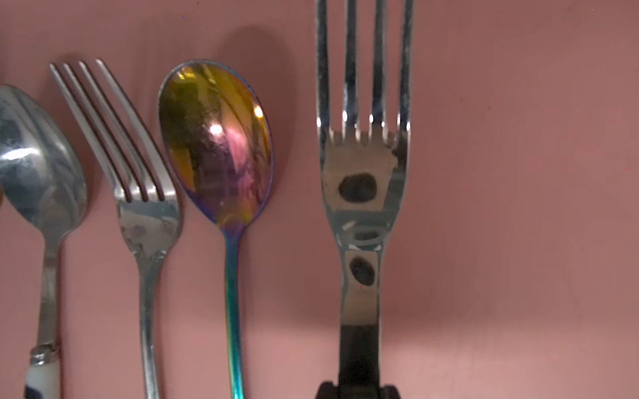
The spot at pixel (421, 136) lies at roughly 11.8 centimetres from the camera.
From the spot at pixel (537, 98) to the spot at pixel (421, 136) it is 4.1 centimetres.
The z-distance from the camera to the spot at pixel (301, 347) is 13.0 centimetres.
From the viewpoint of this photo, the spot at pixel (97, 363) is 15.1 centimetres away.
